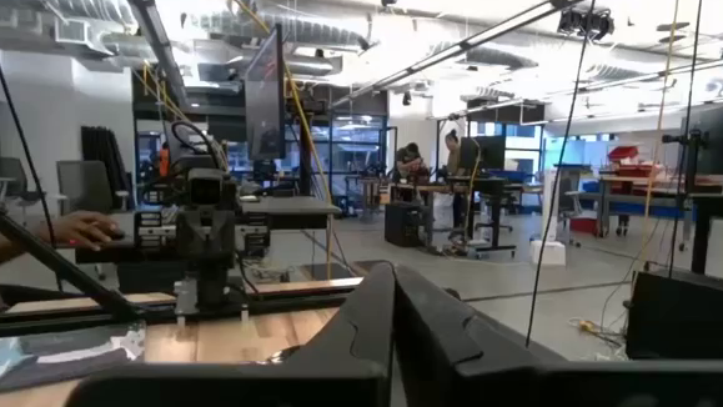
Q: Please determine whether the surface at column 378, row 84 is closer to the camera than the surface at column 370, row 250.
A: No.
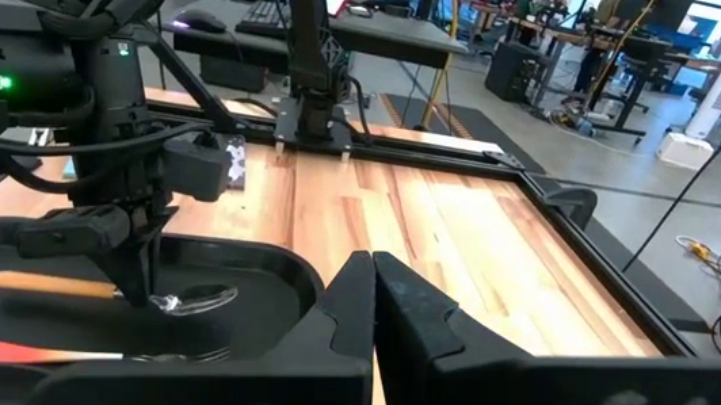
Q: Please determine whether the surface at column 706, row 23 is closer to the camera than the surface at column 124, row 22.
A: No.
